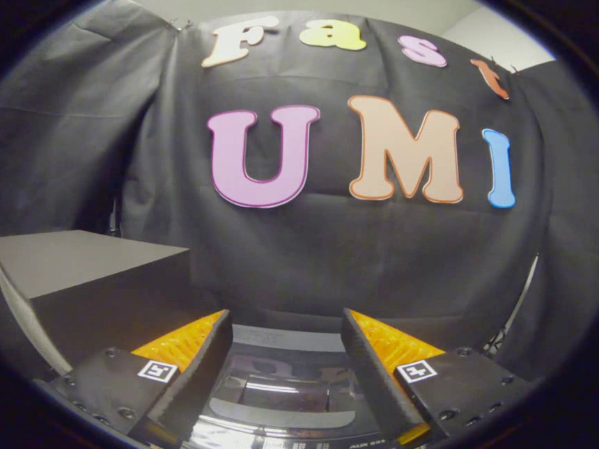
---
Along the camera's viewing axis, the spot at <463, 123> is 18 inches out.
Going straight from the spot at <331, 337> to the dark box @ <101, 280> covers 16 inches.
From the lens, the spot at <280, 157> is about 20 inches away.
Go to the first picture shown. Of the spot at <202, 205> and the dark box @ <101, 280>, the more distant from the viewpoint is the spot at <202, 205>.
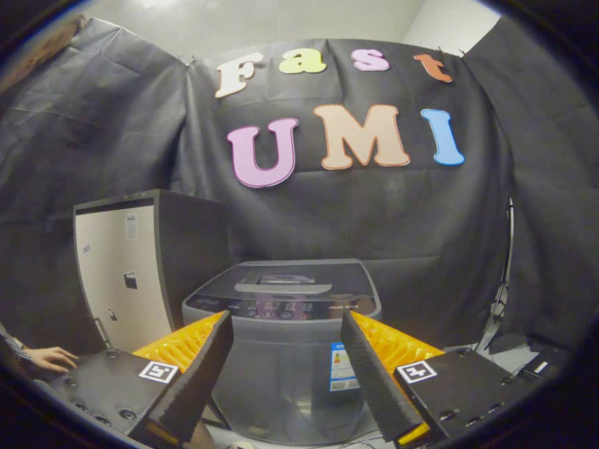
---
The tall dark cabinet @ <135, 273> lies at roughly 14 inches from the camera.
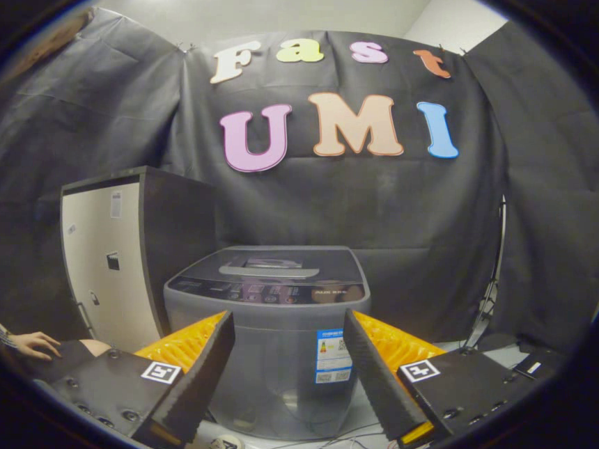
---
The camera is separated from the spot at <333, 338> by 12 inches.
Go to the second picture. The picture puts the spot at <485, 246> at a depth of 27 inches.
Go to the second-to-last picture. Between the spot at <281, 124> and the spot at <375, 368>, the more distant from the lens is the spot at <281, 124>.
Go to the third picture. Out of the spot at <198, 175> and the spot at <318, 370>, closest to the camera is the spot at <318, 370>.
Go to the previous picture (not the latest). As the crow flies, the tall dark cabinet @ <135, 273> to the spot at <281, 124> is 30 inches.
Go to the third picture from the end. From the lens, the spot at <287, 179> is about 20 inches away.
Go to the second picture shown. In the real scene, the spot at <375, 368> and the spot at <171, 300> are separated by 16 inches, point to point.
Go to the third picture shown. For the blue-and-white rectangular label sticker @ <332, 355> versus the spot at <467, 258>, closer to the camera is the blue-and-white rectangular label sticker @ <332, 355>.
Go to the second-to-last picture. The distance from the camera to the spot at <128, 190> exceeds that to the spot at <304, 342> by 14 inches.
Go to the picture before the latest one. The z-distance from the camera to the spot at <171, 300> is 14 inches.
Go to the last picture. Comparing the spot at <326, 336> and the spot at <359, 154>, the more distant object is the spot at <359, 154>.
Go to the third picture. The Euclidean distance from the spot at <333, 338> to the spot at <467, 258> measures 30 inches.
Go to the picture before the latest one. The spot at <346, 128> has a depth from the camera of 30 inches.
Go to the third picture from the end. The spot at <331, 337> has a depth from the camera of 16 inches.
